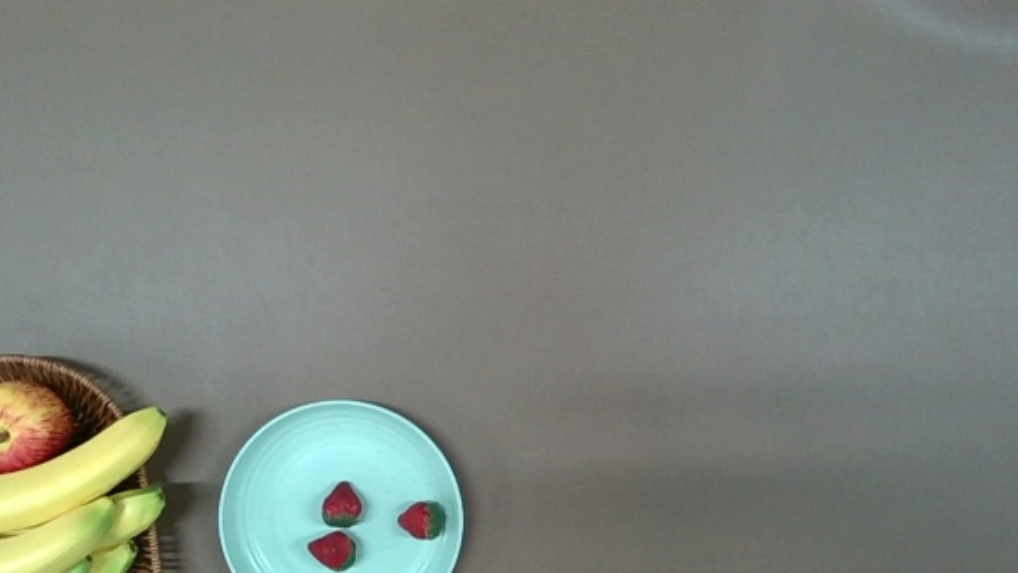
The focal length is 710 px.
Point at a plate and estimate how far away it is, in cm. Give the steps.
Position in the image: (278, 466)
Edges: (218, 520), (464, 520)
Span in the image = 464 - 218 = 246 px
Actual span ≈ 20.0 cm
Depth = focal length · actual span / span in the image = 710 · 20.0 / 246 = 57.7 cm
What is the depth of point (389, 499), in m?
0.593
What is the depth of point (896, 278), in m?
0.592
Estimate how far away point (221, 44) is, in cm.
56.4
